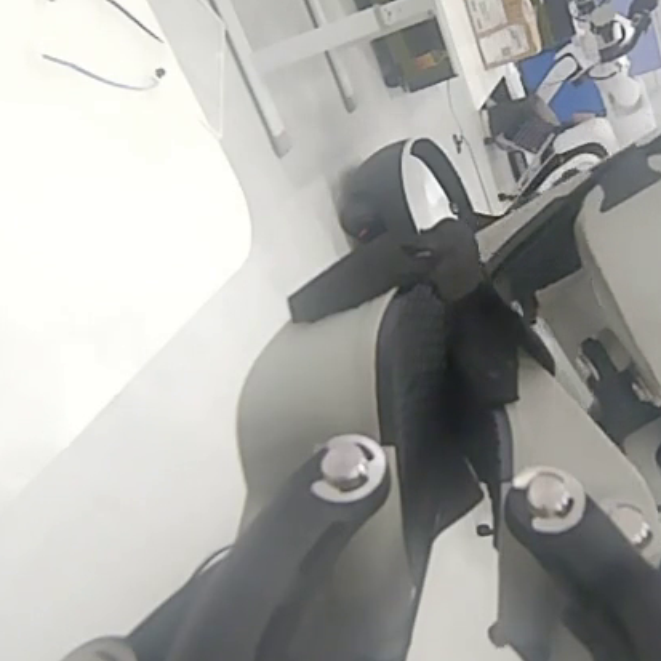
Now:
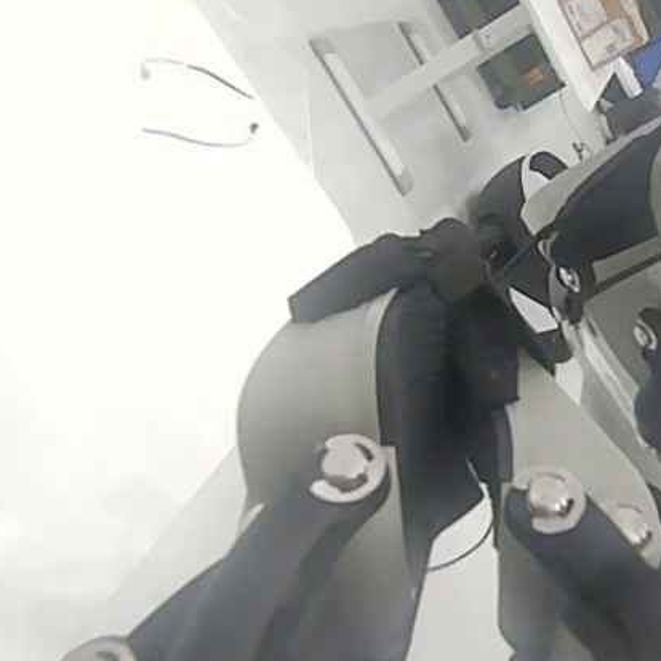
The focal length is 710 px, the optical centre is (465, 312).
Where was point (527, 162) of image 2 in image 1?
[408, 146]
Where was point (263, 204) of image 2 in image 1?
[161, 155]
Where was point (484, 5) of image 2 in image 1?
out of view
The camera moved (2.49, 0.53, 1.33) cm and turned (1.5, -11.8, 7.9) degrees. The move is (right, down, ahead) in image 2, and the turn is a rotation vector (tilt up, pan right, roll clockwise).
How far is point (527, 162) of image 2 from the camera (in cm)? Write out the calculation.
Same point in image 1: (408, 146)
Lens distortion: small
With the camera's turn undone = (408, 146) rotated by (-1.5, 11.8, -7.9) degrees = (533, 165)
Parallax in x = 533 - 527 = 6 px, too small to triangulate
Estimated depth ~ 233.3 cm
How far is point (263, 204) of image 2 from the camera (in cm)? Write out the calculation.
Same point in image 1: (161, 155)
Lens distortion: small
With the camera's turn undone = (161, 155) rotated by (-1.5, 11.8, -7.9) degrees = (307, 214)
Parallax in x = 307 - 263 = 44 px
Pixels from centre = 307 - 465 = -158 px
Depth = (focal length * move right - pixels from centre * move ahead) / parallax = (710 * 2.49 - (-158) * 1.33) / 44 = (1767.9 - (-210.14)) / 44 = 1978.04 / 44 = 45.0 cm
